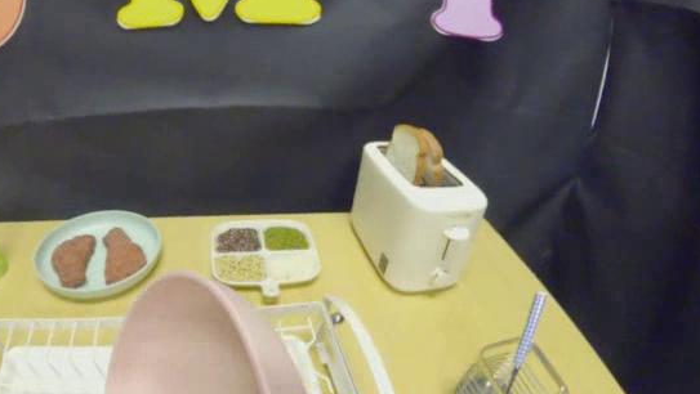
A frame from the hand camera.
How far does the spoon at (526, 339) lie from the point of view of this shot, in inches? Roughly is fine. 14 in
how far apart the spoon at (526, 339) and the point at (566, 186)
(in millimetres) 772 mm
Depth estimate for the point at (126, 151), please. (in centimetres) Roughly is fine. 66 cm
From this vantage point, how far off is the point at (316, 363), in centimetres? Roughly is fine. 43 cm
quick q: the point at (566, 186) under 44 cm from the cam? no
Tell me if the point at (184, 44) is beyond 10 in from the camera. yes
